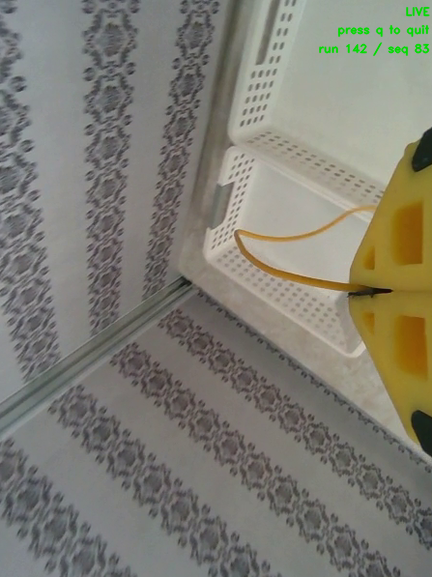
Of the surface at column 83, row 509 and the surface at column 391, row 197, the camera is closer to the surface at column 391, row 197.
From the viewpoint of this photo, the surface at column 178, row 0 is 423 mm away.
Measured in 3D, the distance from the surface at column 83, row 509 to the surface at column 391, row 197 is 642 mm.
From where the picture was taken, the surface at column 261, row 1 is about 398 mm away.
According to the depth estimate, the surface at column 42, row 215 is 454 mm from the camera.
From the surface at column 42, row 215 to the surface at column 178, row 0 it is 287 mm.
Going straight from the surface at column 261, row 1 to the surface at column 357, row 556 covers 785 mm.
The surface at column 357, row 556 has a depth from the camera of 600 mm.
